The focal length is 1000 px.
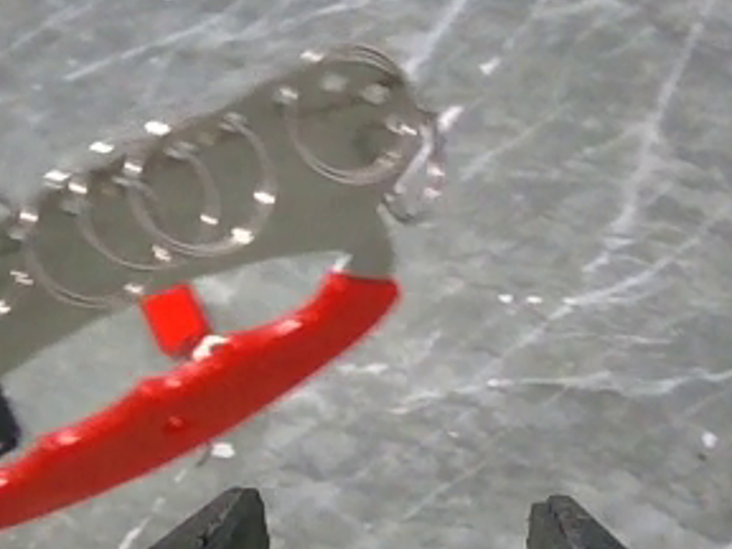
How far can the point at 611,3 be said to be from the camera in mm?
442

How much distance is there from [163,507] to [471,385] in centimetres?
12.4

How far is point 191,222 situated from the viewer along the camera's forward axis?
6.93 inches

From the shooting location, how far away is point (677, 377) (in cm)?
34.3

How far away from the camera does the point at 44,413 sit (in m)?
0.411

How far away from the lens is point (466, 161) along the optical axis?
41.9 cm

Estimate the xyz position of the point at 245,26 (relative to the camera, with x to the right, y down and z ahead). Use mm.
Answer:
(-57, -117, 499)

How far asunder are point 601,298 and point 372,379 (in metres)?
0.091

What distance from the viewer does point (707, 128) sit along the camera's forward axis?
39.5cm

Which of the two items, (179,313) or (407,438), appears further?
(179,313)

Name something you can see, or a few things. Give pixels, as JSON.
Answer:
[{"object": "keyring", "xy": [151, 397]}]

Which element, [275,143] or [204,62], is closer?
[275,143]

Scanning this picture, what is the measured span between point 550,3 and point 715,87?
88 mm

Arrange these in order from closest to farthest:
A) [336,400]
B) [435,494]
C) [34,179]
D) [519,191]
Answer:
[435,494], [336,400], [519,191], [34,179]

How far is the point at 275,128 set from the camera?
17.5 cm

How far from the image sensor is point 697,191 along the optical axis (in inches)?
14.98

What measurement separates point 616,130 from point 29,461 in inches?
10.76

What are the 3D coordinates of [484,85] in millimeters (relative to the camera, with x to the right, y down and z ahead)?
(51, -80, 438)
